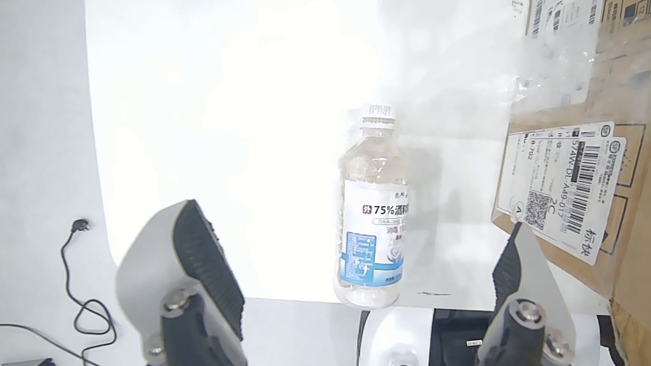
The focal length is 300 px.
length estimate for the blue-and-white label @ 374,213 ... 88 mm
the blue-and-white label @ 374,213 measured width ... 52 mm
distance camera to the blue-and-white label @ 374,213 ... 250 mm
